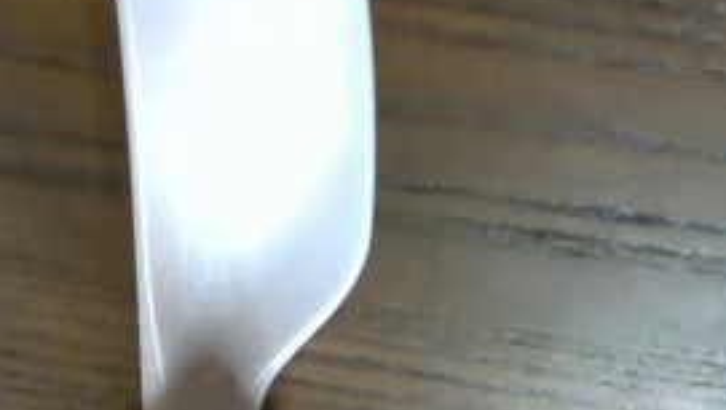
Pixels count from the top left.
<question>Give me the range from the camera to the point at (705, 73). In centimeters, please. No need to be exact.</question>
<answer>Approx. 9 cm</answer>
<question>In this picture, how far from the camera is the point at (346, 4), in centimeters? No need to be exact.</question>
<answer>Approx. 8 cm</answer>
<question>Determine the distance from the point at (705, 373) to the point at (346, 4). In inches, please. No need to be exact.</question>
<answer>Approx. 2 in</answer>
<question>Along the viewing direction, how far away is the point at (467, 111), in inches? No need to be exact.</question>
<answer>Approx. 3 in</answer>
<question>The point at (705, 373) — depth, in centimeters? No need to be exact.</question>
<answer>Approx. 10 cm</answer>
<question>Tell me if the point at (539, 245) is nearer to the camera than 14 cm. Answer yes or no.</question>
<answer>Yes</answer>
